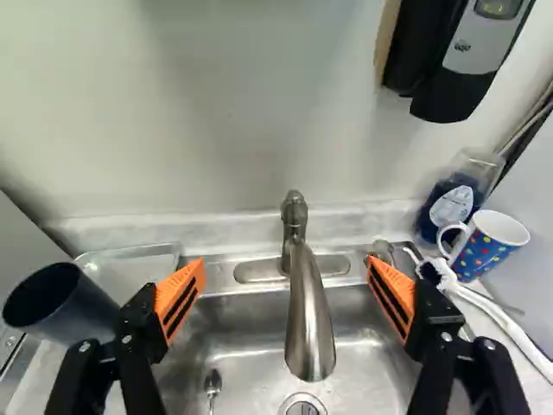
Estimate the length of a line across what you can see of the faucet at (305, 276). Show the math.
Physical span ≈ 24.1 cm
Edges: (301, 195), (311, 380)
Apparent span = √((311 − 301)² + (380 − 195)²) = 185 px
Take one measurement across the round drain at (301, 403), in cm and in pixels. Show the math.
Physical span ≈ 8.7 cm
Edges: (282, 403), (321, 403)
Apparent span = 321 − 282 = 39 px
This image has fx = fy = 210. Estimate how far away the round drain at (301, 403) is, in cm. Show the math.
Depth = focal length × physical span ÷ apparent span = 210 × 8.7 ÷ 39 = 46.8 cm
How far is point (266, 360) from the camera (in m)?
0.514
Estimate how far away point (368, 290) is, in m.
0.459
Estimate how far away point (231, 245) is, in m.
0.509
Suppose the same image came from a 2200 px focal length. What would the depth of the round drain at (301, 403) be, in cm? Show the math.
Depth = focal length × physical span ÷ apparent span = 2200 × 8.7 ÷ 39 = 490.8 cm
